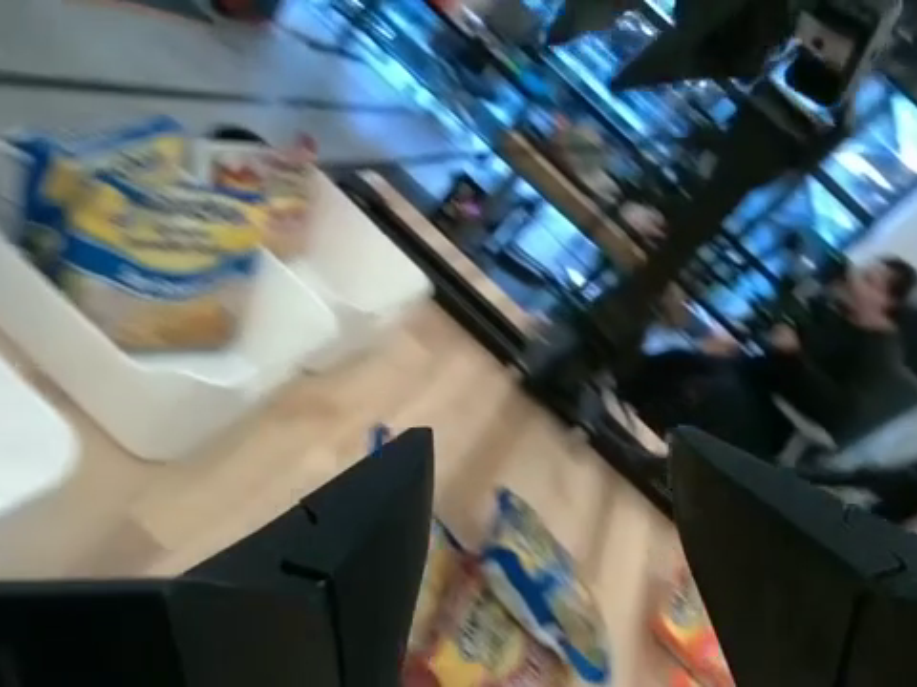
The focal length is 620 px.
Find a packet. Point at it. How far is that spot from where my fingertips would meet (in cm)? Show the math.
Where the fingertips would meet: pixel (552, 458), depth: about 11.0 cm
Packet: pixel (159, 250), depth: about 37.2 cm
Ahead = object depth - fingertip depth = 37.2 - 11.0 = 26.2 cm
Right of the fingertips: about -21.3 cm
Down from the fingertips: about -7.9 cm
Distance = sqrt(ahead^2 + right^2 + down^2) = sqrt(26.2^2 + (-21.3)^2 + (-7.9)^2) = 34.7 cm
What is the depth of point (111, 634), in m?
0.036
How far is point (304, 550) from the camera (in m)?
0.064
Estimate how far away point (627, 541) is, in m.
0.661
